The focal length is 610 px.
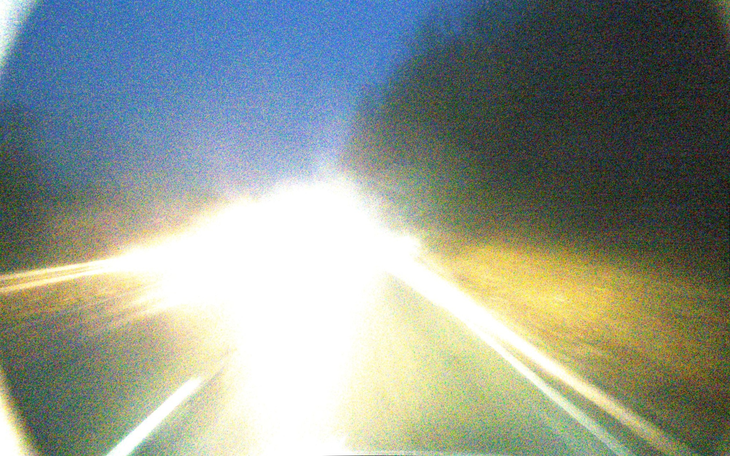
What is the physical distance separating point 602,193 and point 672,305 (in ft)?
31.2

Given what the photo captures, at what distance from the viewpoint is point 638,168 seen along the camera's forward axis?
14.5 m

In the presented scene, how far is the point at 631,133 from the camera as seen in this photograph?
49.3 ft

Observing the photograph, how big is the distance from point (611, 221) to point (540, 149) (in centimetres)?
1191

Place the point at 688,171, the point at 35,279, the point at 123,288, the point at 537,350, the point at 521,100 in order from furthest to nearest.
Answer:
the point at 521,100
the point at 123,288
the point at 688,171
the point at 35,279
the point at 537,350

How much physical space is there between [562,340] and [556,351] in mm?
551

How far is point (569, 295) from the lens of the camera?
10389 mm

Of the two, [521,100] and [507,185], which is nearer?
[521,100]

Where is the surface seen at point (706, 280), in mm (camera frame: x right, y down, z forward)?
(4180, 666, 7640)

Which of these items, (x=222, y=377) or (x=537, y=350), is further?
(x=537, y=350)

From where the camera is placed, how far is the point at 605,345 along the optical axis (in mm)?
7501

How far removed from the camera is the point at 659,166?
43.1ft

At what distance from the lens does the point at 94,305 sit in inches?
470

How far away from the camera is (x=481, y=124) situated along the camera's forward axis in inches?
1116

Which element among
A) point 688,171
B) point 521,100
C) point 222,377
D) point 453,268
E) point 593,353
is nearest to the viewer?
point 222,377

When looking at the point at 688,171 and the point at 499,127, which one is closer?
the point at 688,171

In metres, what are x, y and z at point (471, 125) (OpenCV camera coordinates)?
(5.13, -4.80, 31.29)

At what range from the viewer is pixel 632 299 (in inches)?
342

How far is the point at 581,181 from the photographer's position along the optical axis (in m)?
18.2

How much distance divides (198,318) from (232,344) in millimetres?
2589

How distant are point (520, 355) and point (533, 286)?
5.10 m

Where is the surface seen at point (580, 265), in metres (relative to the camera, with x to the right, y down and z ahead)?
(4.01, 0.75, 11.74)

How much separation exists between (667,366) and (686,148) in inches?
267
